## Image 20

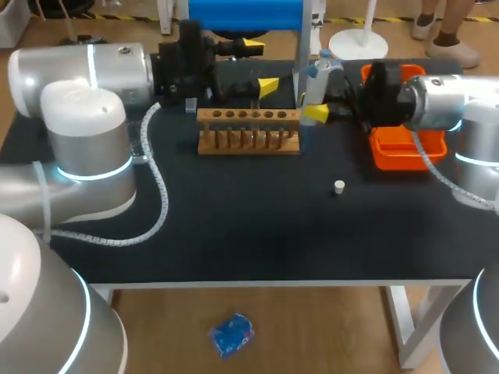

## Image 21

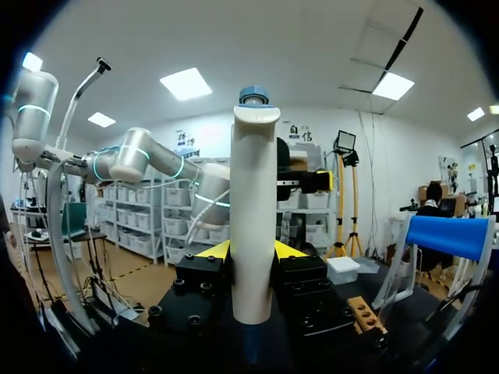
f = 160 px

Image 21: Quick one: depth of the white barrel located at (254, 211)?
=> About 0.08 m
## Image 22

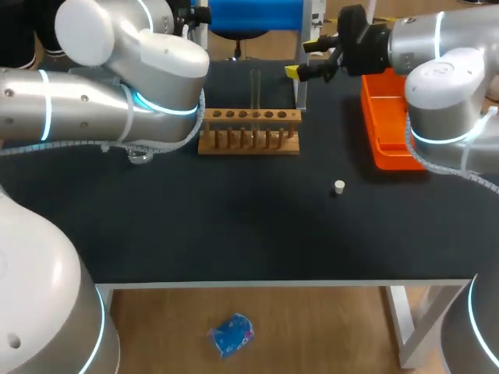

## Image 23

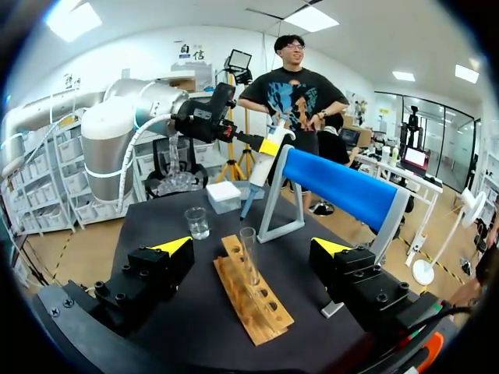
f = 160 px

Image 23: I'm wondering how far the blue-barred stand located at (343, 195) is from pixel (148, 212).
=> About 0.69 m
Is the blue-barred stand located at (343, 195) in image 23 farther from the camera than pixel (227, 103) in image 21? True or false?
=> False
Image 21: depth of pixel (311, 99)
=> About 2.27 m
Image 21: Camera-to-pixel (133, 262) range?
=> About 1.83 m
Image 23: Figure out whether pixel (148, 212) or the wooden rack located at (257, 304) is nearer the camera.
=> The wooden rack located at (257, 304)
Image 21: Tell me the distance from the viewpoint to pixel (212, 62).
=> About 1.53 m
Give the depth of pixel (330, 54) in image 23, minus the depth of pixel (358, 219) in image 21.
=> 0.45 m
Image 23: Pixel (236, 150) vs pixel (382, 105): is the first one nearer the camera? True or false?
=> True
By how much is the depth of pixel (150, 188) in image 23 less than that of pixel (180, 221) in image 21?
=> 0.78 m
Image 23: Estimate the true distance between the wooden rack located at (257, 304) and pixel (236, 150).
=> About 2.36 m
